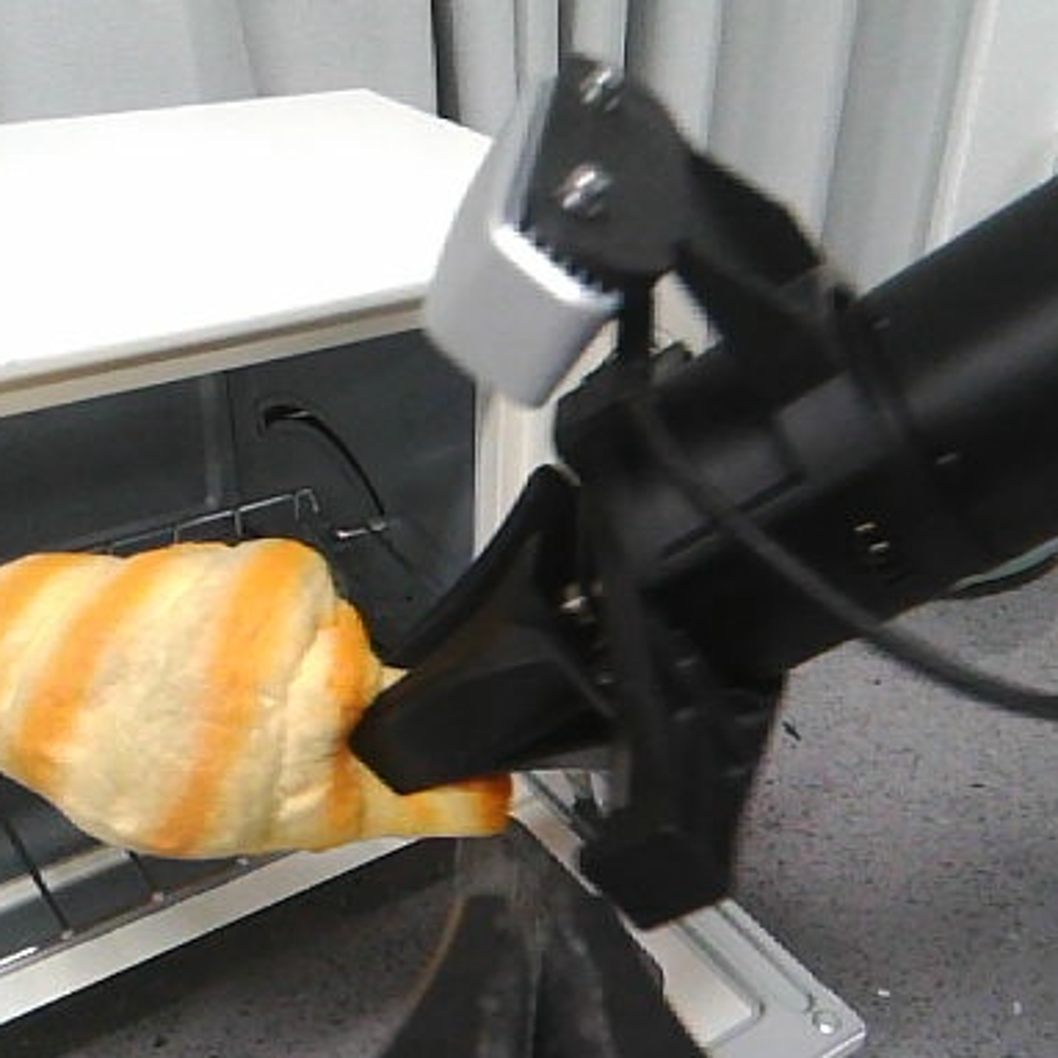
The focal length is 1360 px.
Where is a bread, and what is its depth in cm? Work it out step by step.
Pixel: (178, 691)
Endpoints: (159, 552), (179, 855)
Size in pixels = √((179 − 159)² + (855 − 552)²) = 304 px
Actual size ≈ 6.5 cm
Depth = focal length × actual size / size in pixels = 1360 × 6.5 / 304 = 29.1 cm
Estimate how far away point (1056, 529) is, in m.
0.219
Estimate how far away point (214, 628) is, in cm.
27.4
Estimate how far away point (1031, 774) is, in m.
0.504
